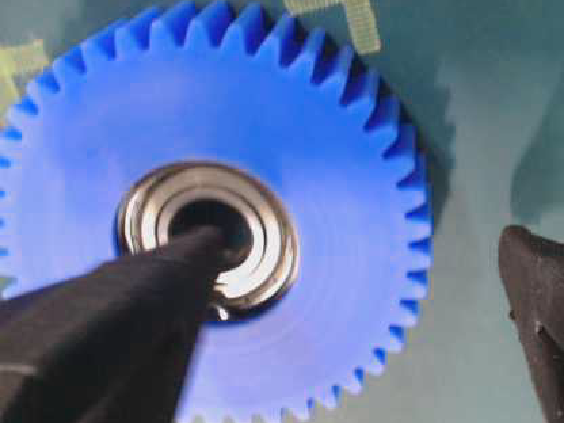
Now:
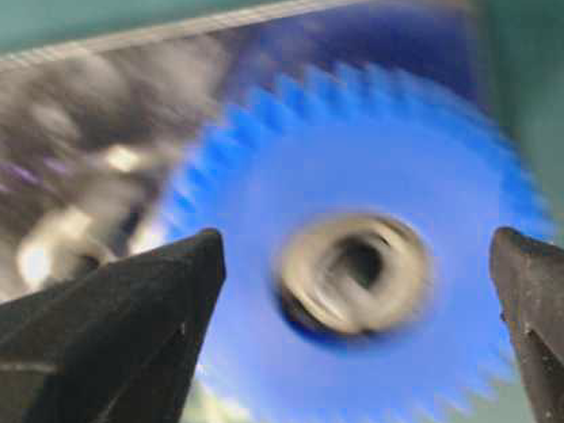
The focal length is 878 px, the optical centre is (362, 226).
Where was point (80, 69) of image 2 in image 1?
out of view
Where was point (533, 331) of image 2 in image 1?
on the gripper
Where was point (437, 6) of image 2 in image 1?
out of view
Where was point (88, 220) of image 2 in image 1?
out of view
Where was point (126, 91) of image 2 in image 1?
out of view
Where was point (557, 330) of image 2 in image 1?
on the gripper
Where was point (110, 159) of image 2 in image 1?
out of view
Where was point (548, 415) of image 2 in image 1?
on the gripper
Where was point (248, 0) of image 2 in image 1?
out of view
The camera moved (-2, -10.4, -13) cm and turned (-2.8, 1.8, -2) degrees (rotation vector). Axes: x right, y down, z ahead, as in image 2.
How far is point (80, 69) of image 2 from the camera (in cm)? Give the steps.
Match in image 1: out of view, so can't triangulate
Estimated depth ≈ 21.0 cm
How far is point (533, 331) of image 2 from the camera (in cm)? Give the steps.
Match in image 1: it moves with the camera, so can't triangulate
Estimated depth ≈ 14.3 cm
